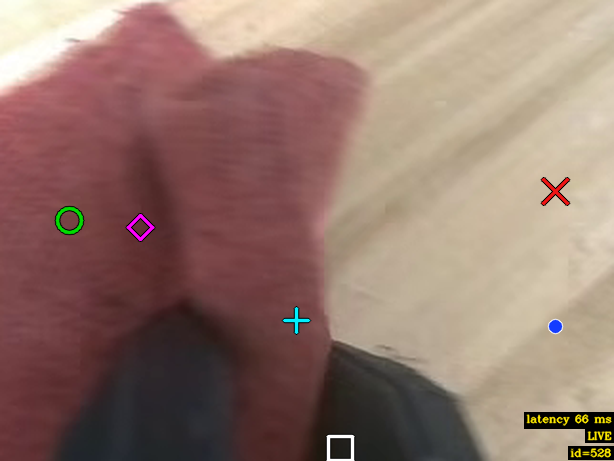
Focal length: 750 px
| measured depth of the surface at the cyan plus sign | 8.3 centimeters. |
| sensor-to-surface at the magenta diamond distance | 9.2 centimeters. |
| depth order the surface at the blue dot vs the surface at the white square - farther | The surface at the blue dot. |
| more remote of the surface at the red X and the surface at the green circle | The surface at the red X. |
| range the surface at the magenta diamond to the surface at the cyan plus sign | 2.4 centimeters. |
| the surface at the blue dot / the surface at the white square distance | 7.1 centimeters. |
